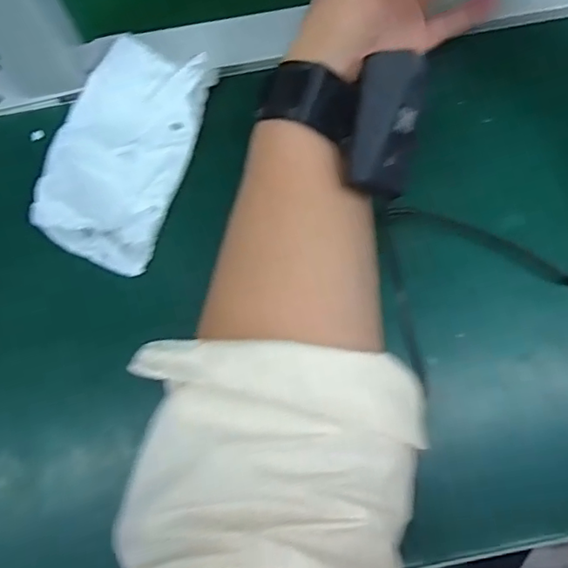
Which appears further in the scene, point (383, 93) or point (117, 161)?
point (117, 161)

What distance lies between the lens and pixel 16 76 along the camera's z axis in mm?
352

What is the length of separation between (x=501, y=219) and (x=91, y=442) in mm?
269

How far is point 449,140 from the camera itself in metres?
0.33

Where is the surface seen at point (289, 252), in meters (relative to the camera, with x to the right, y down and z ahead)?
(0.003, -0.015, 0.264)

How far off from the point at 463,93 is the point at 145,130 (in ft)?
0.65

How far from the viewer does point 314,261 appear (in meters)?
0.26

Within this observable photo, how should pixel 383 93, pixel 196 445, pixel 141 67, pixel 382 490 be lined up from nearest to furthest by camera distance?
pixel 196 445
pixel 382 490
pixel 383 93
pixel 141 67

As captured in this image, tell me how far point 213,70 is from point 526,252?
0.22 metres

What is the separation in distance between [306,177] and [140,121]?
131mm

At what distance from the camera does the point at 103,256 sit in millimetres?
333

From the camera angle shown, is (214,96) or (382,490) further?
(214,96)

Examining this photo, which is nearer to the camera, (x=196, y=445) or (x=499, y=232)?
(x=196, y=445)

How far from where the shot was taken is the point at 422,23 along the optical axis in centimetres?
33.6

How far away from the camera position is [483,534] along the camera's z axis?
313 mm

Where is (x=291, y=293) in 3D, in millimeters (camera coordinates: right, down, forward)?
(3, 3, 255)

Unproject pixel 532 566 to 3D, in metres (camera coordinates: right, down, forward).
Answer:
(0.149, 0.167, 0.364)

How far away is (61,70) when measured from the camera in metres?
0.35

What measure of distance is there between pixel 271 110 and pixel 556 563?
0.32 meters

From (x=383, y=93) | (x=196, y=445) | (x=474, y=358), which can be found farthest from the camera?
(x=474, y=358)

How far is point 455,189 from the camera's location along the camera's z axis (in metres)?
0.33

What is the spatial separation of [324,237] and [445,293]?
3.66 inches

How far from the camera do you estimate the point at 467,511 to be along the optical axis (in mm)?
314
